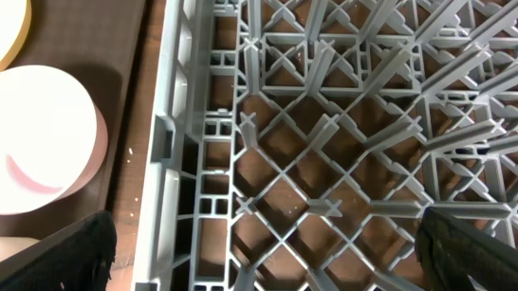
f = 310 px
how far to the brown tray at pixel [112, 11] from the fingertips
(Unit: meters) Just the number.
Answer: 0.313
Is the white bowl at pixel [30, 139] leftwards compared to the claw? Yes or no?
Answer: yes
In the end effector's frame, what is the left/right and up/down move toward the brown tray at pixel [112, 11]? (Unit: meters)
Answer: 0.157 to the left / 0.045 up
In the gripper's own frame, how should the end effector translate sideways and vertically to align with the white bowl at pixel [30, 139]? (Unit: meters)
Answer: 0.213 to the left / 0.059 down
